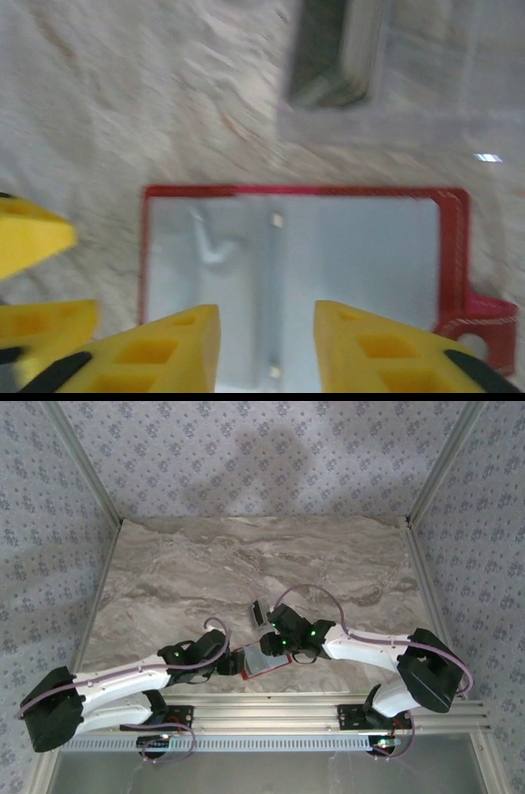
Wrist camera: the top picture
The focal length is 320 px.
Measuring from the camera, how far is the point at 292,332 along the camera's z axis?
0.15 meters

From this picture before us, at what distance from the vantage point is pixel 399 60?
5.23 inches

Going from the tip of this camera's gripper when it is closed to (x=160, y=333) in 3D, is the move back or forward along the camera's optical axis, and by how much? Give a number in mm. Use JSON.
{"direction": "back", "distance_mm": 21}

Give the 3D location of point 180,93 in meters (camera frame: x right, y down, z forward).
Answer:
(-0.046, -0.057, 0.177)

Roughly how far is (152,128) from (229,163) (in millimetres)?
55

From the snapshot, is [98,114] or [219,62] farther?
[98,114]

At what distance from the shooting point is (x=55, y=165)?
219 mm

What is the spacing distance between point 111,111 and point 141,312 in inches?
4.88

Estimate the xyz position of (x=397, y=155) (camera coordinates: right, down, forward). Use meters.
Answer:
(0.056, -0.017, 0.133)

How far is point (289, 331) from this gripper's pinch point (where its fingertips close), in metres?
0.06

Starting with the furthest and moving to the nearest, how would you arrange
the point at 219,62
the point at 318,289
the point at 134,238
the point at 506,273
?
the point at 134,238 > the point at 219,62 > the point at 318,289 > the point at 506,273

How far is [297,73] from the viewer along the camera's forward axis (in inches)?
5.92

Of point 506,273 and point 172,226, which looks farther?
point 172,226

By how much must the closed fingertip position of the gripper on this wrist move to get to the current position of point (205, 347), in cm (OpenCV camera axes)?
(-1.5, -0.1, -2.0)

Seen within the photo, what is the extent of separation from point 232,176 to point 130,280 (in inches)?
3.67

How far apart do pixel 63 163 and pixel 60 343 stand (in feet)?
0.45

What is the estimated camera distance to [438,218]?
5.00 inches

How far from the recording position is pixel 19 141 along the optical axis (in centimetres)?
23.5

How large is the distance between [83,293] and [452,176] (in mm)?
221

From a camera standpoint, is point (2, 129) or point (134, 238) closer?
point (134, 238)

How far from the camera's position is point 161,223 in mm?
183

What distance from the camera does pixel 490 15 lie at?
0.12m

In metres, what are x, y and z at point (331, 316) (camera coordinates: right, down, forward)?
(0.017, 0.030, 0.080)

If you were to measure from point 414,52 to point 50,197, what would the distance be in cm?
23.7

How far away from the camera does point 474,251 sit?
0.402 ft

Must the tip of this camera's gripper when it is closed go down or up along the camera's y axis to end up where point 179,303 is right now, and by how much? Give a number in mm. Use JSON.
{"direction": "down", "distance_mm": 24}

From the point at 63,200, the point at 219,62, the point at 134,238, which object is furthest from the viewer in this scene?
the point at 63,200
